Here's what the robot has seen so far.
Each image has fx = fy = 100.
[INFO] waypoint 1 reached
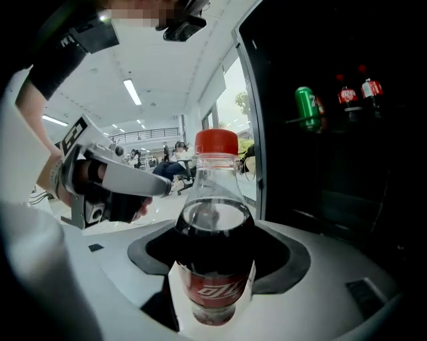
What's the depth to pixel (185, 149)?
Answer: 277 centimetres
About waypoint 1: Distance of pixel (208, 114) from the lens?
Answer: 264 centimetres
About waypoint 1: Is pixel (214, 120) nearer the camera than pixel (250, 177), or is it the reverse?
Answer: Pixel (250, 177)
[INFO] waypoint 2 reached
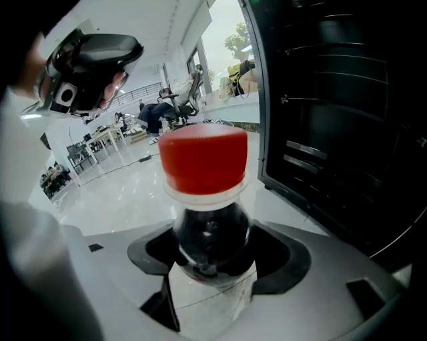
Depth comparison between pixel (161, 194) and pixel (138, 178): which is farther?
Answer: Pixel (138, 178)
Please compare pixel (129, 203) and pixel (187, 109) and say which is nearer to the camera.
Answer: Pixel (129, 203)
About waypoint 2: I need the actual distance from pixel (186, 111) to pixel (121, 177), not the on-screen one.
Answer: 131 centimetres
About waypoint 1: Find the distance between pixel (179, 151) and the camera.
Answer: 267 centimetres
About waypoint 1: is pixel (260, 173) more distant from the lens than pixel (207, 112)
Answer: Nope
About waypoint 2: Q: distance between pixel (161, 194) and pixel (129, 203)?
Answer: 17 centimetres
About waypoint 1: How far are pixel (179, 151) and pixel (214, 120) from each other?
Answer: 125 centimetres
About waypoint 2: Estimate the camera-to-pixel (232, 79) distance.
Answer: 88 centimetres
